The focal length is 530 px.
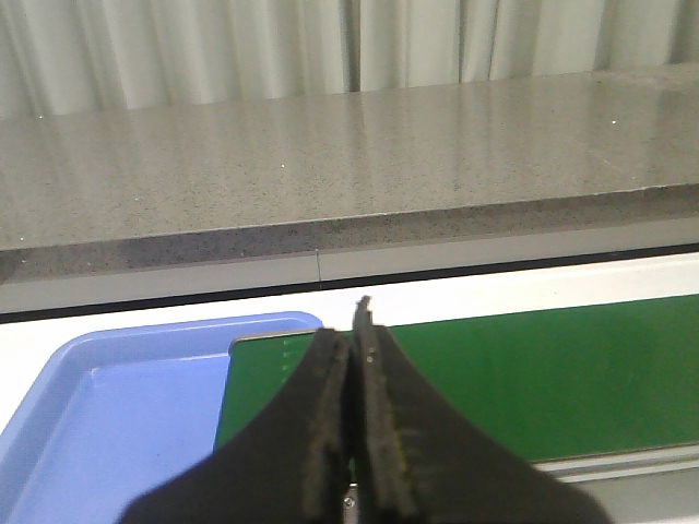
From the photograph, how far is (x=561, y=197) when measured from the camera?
60.7 centimetres

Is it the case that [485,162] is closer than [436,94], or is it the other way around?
[485,162]

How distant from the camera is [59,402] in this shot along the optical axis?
490mm

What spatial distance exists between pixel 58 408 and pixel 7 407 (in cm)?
5.6

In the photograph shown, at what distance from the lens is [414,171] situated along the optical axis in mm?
719

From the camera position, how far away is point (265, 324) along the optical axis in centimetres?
54.6

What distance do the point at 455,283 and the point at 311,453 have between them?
0.583 meters

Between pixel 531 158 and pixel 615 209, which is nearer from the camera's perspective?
pixel 615 209

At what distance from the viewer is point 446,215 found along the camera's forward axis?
2.002 feet

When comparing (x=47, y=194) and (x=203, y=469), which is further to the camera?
(x=47, y=194)

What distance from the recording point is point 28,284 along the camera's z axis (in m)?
0.609

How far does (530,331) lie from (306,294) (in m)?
0.285

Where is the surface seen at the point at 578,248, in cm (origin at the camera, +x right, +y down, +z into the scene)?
(27.5, 1.3, 65.1)

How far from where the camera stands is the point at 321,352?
10.3cm

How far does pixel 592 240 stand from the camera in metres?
0.647

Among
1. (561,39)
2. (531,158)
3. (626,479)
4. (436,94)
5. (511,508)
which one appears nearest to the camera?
(511,508)

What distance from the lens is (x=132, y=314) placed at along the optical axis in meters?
0.623

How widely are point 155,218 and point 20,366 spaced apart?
0.205m

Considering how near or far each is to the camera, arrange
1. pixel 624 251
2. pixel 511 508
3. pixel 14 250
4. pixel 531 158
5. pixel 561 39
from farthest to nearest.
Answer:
1. pixel 561 39
2. pixel 531 158
3. pixel 624 251
4. pixel 14 250
5. pixel 511 508

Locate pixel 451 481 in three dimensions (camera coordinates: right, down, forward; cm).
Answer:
(1.2, 2.9, 6.4)

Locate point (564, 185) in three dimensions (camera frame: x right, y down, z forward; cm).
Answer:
(25.2, -6.2, 63.4)

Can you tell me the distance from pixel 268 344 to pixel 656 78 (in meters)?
0.978

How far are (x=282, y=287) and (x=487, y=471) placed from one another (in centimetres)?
58.6
